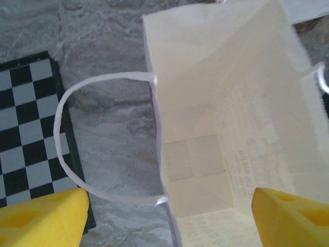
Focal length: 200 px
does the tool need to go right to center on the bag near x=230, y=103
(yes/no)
Yes
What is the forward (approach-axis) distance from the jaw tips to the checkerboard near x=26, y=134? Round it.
25 cm
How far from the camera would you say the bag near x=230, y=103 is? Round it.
30 cm
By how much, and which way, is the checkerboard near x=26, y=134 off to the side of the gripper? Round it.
26 cm left
